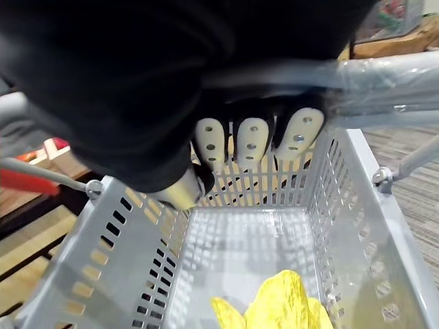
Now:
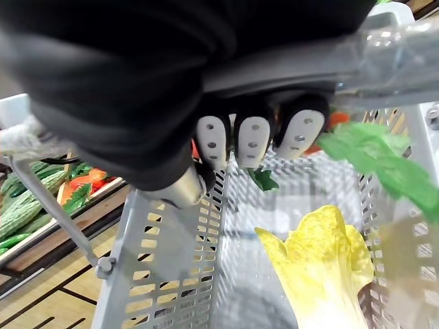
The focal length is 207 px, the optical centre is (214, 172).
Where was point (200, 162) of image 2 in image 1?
on the gripper
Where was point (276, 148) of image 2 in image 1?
on the gripper
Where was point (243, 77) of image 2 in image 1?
moved
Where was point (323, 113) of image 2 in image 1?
on the gripper
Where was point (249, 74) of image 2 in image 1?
moved
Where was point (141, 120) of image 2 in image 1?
on the gripper
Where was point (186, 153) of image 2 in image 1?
on the gripper
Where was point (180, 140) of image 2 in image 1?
on the gripper
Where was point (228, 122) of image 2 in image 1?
on the gripper
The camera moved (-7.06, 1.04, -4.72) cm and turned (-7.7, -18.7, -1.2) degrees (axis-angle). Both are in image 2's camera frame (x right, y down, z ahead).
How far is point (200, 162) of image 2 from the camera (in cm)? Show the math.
Match in image 1: it moves with the camera, so can't triangulate
Estimated depth ≈ 9.7 cm
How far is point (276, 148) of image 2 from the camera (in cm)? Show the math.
Match in image 1: it moves with the camera, so can't triangulate
Estimated depth ≈ 9.6 cm
